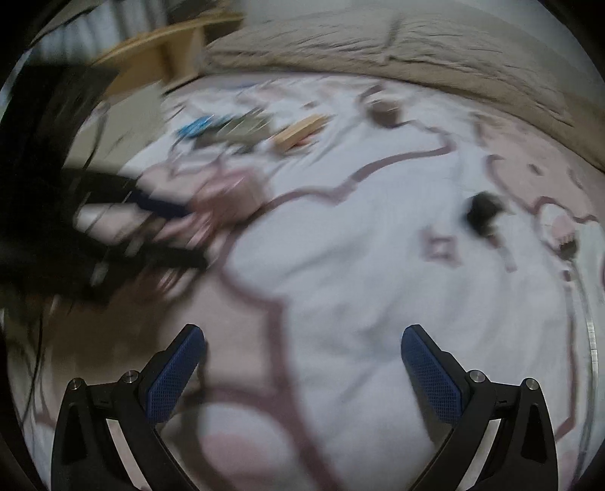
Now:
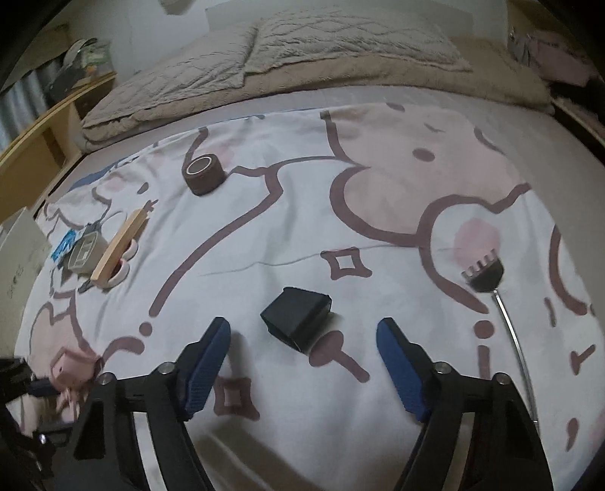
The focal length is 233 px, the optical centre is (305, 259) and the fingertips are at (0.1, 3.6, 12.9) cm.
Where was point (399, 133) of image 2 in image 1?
[523, 150]
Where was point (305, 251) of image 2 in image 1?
[474, 187]
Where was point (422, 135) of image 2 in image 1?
[537, 157]
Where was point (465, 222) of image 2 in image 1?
[559, 216]
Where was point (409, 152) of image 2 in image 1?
[528, 164]
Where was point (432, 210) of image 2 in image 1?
[541, 200]
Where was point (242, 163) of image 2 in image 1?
[417, 119]
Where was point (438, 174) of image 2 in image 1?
[545, 184]
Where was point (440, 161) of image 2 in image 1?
[547, 178]
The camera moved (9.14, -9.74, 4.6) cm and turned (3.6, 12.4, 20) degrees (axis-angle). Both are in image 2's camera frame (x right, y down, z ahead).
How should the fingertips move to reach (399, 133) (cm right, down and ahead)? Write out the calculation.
In image 1: (523, 150)
Lens distortion: too large to triangulate
Estimated depth: about 22.2 cm
Right of the camera: about 10.8 cm
Down from the camera: about -14.3 cm
From the fingertips = (right, down, depth) - fingertips = (10.8, -14.3, 22.2) - (0.1, 3.6, 12.9) = (10.7, -17.9, 9.3) cm
Between the fingers? no
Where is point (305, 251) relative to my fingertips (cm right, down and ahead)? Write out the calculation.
In image 1: (474, 187)
Lens distortion: too large to triangulate
Estimated depth: about 15.8 cm
Right of the camera = (x - centre x) * depth / focal length = (305 - 305) * 15.8 / 233 = 0.0 cm
Down from the camera = (y - centre y) * depth / focal length = (251 - 259) * 15.8 / 233 = -0.5 cm
From the fingertips = (right, down, depth) - fingertips = (0.0, -0.5, 15.8) - (0.1, 3.6, 12.9) = (-0.1, -4.1, 2.9) cm
Between the fingers? no
